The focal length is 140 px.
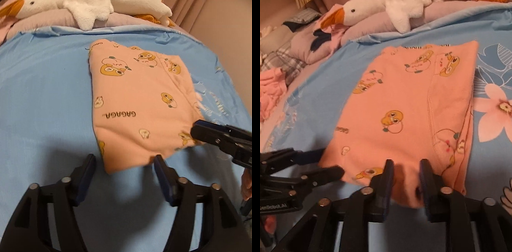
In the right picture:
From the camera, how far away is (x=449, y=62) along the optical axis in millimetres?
148

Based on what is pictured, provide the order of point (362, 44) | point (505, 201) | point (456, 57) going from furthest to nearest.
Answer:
point (362, 44)
point (456, 57)
point (505, 201)

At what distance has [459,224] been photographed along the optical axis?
0.05 meters

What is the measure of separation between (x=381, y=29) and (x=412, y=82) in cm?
35.1

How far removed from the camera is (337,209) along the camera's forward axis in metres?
0.07

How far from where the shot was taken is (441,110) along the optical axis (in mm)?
126

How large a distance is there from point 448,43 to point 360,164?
10.75 inches

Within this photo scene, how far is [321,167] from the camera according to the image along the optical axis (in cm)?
18.1

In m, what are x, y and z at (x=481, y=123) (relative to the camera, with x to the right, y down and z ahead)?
(0.098, -0.004, 0.126)

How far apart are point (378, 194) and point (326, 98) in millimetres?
286

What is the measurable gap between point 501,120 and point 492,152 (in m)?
0.04

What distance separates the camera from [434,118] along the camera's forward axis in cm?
12.7

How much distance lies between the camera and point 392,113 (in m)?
0.16

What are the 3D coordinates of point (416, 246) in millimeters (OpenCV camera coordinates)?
(20, 99, 86)

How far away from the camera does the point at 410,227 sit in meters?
0.10

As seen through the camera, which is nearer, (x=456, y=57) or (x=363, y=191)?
(x=363, y=191)

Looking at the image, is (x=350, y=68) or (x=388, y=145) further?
(x=350, y=68)

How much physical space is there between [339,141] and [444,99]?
132mm

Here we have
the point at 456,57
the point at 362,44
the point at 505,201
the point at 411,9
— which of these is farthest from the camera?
the point at 362,44

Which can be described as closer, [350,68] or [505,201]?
[505,201]

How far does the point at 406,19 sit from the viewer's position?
12.46 inches

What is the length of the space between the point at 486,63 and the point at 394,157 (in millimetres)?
200

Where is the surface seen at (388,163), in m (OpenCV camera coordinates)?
(0.002, 0.030, 0.112)
